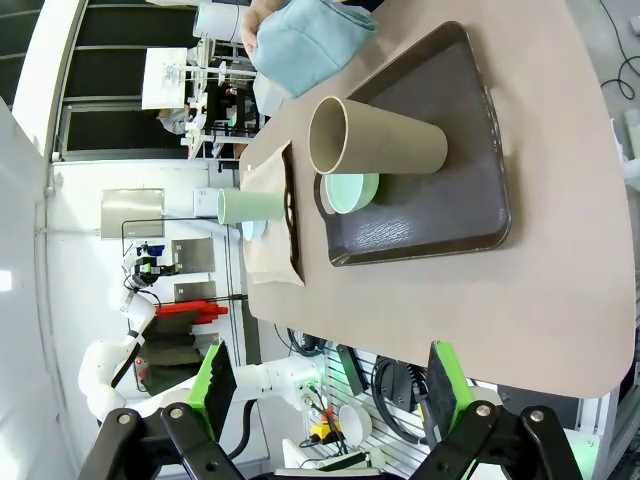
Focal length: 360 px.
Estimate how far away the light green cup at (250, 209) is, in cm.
88.7
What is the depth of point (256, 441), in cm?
415.4
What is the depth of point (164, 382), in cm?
373.9
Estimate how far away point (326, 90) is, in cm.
69.3
